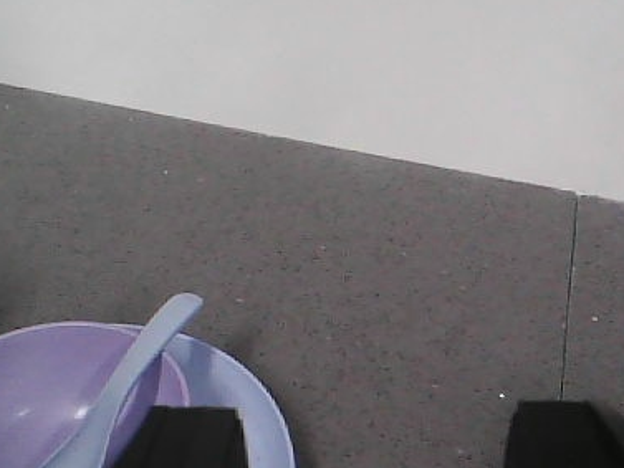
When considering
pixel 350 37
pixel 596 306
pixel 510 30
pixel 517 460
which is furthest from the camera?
pixel 350 37

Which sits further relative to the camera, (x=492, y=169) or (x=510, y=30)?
(x=492, y=169)

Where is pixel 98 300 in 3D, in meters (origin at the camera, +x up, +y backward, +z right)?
(-0.044, -0.557, -0.140)

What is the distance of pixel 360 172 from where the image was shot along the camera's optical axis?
687 mm

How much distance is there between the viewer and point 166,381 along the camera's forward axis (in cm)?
43.2

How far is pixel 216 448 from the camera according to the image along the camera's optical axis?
0.10 m

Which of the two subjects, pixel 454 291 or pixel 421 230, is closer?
pixel 454 291

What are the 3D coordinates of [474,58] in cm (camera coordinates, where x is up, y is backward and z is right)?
(13.7, -63.5, 12.7)

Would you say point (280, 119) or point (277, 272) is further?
point (280, 119)

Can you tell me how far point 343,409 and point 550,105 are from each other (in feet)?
1.01

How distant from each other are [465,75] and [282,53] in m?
0.15

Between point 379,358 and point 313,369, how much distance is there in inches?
1.69

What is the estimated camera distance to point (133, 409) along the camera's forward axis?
43.1 centimetres

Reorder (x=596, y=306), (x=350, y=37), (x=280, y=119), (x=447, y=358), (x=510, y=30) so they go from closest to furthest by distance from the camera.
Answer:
1. (x=447, y=358)
2. (x=596, y=306)
3. (x=510, y=30)
4. (x=350, y=37)
5. (x=280, y=119)

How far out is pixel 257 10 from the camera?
670mm

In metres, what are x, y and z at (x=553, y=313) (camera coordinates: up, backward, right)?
(-0.055, -0.551, 0.166)

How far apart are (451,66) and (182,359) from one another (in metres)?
0.32

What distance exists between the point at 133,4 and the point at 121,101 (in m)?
0.10

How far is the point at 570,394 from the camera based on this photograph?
0.49 metres

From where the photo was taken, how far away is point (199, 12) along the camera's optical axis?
68.7 cm

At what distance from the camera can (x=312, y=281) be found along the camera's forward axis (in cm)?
57.4

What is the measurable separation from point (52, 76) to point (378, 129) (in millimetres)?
305

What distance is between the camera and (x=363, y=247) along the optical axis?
605 millimetres
